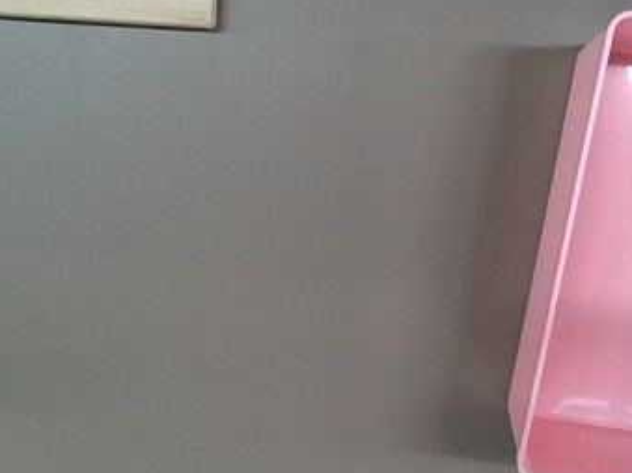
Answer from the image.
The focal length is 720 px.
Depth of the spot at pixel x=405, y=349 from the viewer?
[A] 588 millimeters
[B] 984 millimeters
A
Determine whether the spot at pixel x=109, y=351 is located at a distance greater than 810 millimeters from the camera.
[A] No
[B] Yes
A
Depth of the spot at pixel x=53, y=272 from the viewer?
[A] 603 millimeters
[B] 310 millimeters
A
